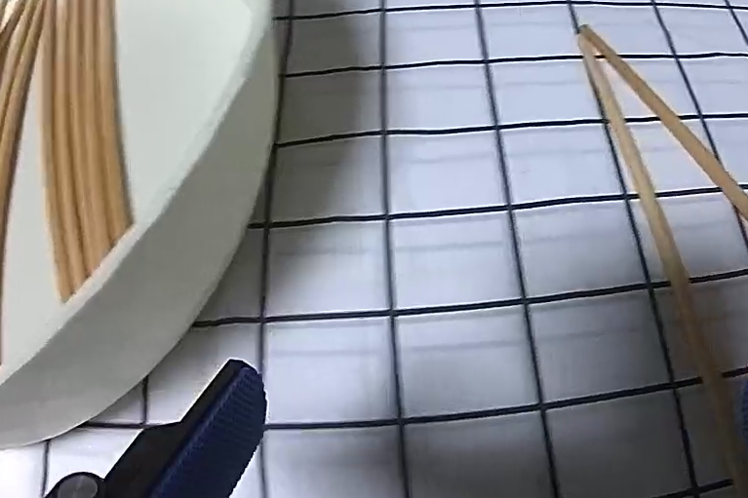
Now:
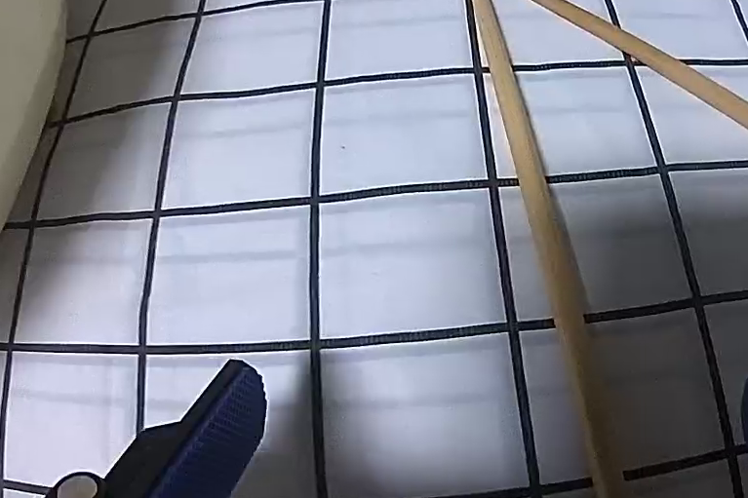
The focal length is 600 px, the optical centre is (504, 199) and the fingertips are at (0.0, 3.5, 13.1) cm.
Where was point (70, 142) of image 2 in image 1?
[292, 161]
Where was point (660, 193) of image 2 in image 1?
[728, 204]
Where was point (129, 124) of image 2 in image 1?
[345, 149]
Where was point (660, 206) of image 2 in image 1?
[728, 212]
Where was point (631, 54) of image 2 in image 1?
[700, 110]
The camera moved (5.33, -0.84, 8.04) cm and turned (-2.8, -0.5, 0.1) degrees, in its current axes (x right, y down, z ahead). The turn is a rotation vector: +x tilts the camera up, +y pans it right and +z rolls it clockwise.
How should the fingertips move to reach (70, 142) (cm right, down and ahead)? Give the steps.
In image 1: (292, 161)
Lens distortion: too large to triangulate
Depth by eye ≈ 15.6 cm
Right of the camera ≈ -14.0 cm
Down from the camera ≈ -1.8 cm
From the fingertips = (right, down, depth) − fingertips = (-14.0, -1.8, 15.6) − (0.0, 3.5, 13.1) = (-14.0, -5.3, 2.5) cm
Would closing now pinch that exact spot? no
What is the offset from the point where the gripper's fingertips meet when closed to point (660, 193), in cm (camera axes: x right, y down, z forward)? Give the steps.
In image 1: (728, 204)
Lens distortion: too large to triangulate
Depth by eye ≈ 16.0 cm
Right of the camera = (x − centre x) × depth ÷ focal length = (660 − 504) × 16.0 ÷ 600 = 4.2 cm
Down from the camera = (y − centre y) × depth ÷ focal length = (193 − 199) × 16.0 ÷ 600 = -0.2 cm
From the fingertips = (right, down, depth) − fingertips = (4.2, -0.2, 16.0) − (0.0, 3.5, 13.1) = (4.2, -3.7, 2.9) cm
Would closing now pinch that exact spot? no
